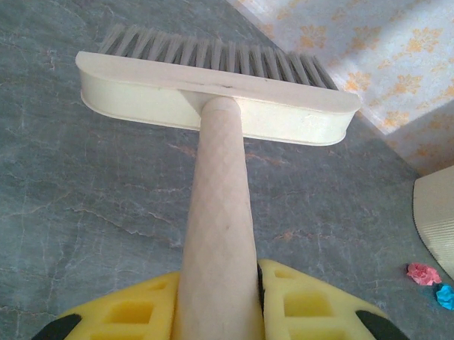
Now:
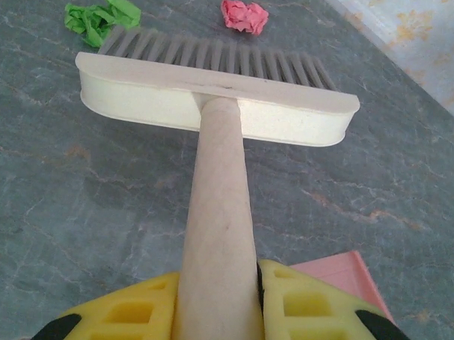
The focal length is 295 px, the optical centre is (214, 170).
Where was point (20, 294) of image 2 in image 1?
out of view
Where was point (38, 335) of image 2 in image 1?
on the gripper
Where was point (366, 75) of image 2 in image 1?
[220, 29]
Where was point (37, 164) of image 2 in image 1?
out of view
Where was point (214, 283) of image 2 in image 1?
moved
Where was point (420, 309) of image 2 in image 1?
[285, 230]
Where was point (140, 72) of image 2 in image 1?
moved
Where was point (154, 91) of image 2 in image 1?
moved
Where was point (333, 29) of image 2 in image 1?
out of view
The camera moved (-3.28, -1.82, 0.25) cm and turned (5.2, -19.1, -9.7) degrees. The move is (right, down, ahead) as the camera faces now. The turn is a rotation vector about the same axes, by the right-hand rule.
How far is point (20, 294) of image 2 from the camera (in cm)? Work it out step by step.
Match in image 1: out of view, so can't triangulate
Depth by eye ~ 19.2 cm
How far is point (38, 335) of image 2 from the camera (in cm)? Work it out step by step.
Match in image 1: it moves with the camera, so can't triangulate
Depth by eye ~ 6.5 cm
